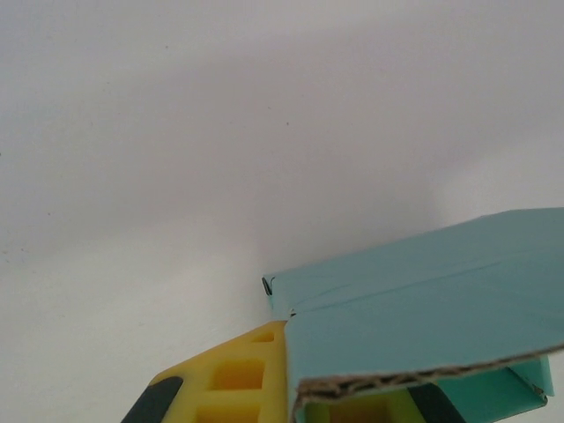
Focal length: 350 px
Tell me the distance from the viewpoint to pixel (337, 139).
27.4 cm
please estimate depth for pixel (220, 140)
25.8 cm
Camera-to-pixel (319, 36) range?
28.9 cm
